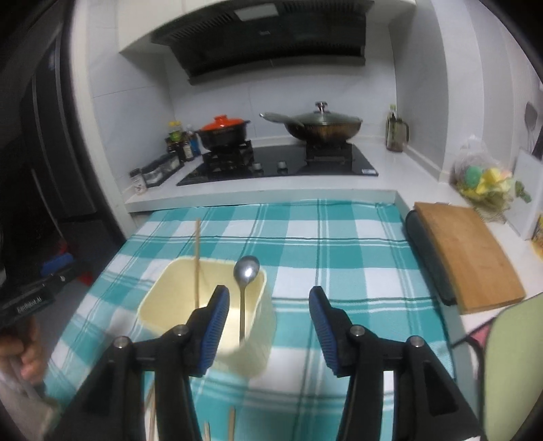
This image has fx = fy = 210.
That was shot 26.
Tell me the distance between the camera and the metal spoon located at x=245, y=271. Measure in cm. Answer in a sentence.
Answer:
The metal spoon located at x=245, y=271 lies at roughly 26.4 cm from the camera.
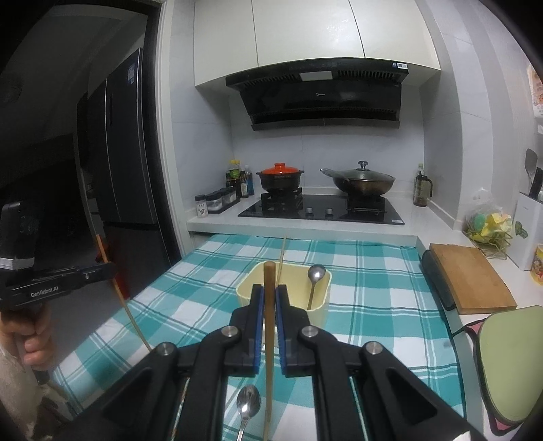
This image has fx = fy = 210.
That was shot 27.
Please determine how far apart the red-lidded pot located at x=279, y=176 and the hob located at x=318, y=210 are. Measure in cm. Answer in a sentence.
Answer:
As the crow flies, the red-lidded pot located at x=279, y=176 to the hob located at x=318, y=210 is 24.6 cm.
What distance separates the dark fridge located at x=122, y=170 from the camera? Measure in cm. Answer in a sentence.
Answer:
The camera is separated from the dark fridge located at x=122, y=170 by 95.7 cm.
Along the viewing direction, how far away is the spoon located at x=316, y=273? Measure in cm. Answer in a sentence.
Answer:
The z-distance from the camera to the spoon located at x=316, y=273 is 39.3 cm.
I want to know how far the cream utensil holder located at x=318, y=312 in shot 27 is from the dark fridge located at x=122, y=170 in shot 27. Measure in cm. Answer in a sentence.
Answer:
Between the cream utensil holder located at x=318, y=312 in shot 27 and the dark fridge located at x=122, y=170 in shot 27, the distance is 123.8 cm.
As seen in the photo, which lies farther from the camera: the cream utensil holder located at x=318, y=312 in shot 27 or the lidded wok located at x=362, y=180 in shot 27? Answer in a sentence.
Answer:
Between the cream utensil holder located at x=318, y=312 in shot 27 and the lidded wok located at x=362, y=180 in shot 27, the one lying at greater depth is the lidded wok.
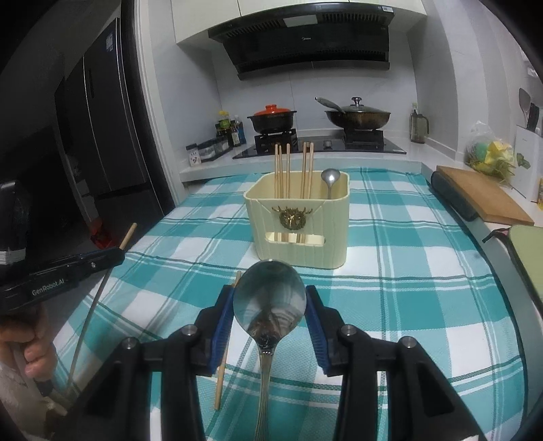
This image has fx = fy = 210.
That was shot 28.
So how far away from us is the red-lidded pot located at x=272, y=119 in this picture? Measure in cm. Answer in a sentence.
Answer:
The camera's distance to the red-lidded pot located at x=272, y=119 comes out to 86.3 cm.
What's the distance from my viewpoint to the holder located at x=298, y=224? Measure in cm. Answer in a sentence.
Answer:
The holder located at x=298, y=224 appears at a camera distance of 29.5 cm.
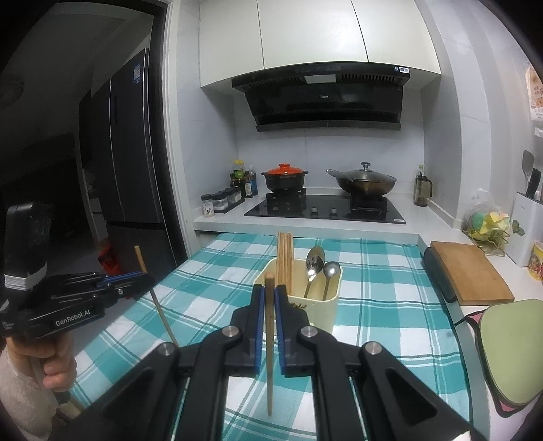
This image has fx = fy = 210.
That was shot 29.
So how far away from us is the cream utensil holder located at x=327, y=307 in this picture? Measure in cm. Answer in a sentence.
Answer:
The z-distance from the camera to the cream utensil holder located at x=327, y=307 is 32.9 cm.
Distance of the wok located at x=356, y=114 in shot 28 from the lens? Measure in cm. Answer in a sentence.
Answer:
Along the camera's viewing axis, the wok located at x=356, y=114 in shot 28 is 69.2 cm out.
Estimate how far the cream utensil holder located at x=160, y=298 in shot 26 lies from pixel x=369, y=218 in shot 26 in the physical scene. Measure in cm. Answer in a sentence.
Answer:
A straight line from pixel x=369, y=218 in shot 26 to the cream utensil holder located at x=160, y=298 in shot 26 would be 51.4 cm long.
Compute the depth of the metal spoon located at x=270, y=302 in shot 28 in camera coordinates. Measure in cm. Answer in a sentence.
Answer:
The camera is separated from the metal spoon located at x=270, y=302 in shot 28 by 9.8 cm.
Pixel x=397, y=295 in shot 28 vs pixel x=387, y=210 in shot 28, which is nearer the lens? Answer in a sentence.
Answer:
Of pixel x=387, y=210 in shot 28 and pixel x=397, y=295 in shot 28, the one nearer the lens is pixel x=397, y=295 in shot 28.
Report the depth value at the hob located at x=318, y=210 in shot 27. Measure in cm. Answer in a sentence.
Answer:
The camera is separated from the hob located at x=318, y=210 in shot 27 by 93.8 cm.
